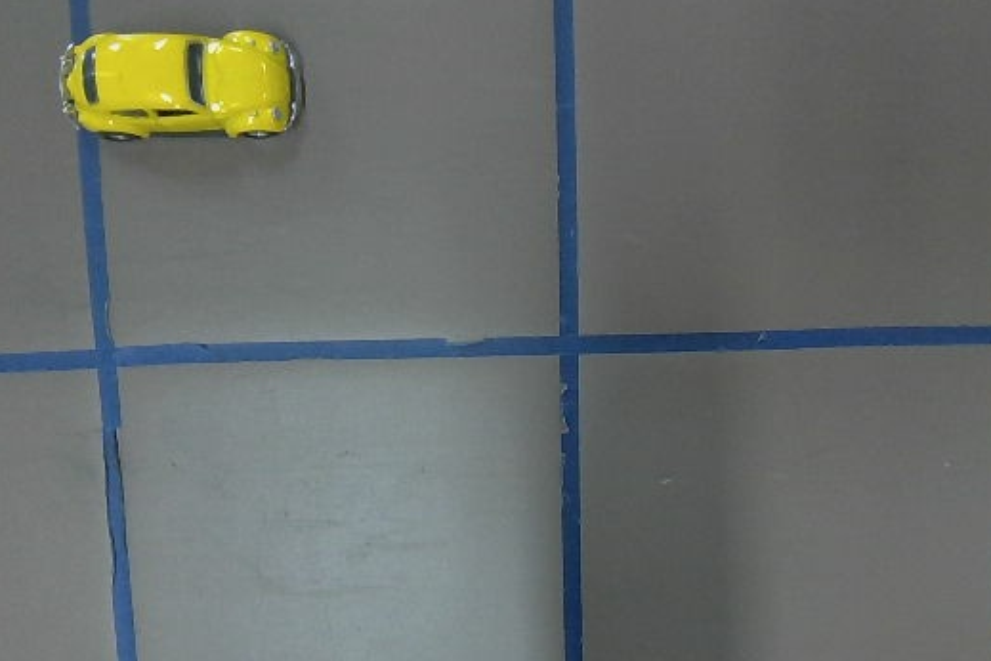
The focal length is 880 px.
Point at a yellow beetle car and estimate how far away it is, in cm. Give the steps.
Position in the image: (132, 86)
Opposite edges: (62, 86), (302, 83)
Span in pixels = sqrt((302 - 62)^2 + (86 - 83)^2) = 240 px
Real span ≈ 11.3 cm
Distance from the camera = focal length * real span / span in pixels = 880 * 11.3 / 240 = 41.4 cm
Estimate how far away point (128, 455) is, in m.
0.469
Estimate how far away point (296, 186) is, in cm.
45.6
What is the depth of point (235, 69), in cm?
41.9
